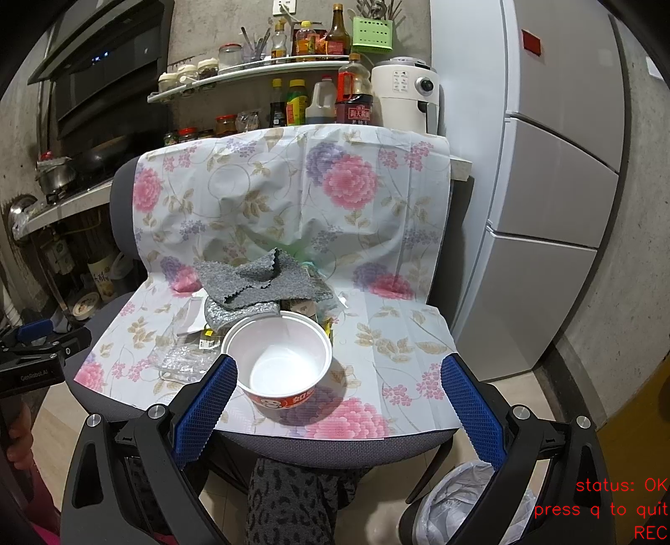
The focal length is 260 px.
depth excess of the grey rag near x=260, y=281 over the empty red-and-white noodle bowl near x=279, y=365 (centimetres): 7
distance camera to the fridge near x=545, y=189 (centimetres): 41
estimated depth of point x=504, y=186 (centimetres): 43
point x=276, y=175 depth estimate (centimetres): 48
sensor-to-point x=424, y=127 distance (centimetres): 63
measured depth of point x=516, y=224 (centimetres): 47
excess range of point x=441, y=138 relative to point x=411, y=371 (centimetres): 8
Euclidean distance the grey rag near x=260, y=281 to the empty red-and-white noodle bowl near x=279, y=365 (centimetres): 16
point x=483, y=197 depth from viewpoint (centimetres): 52
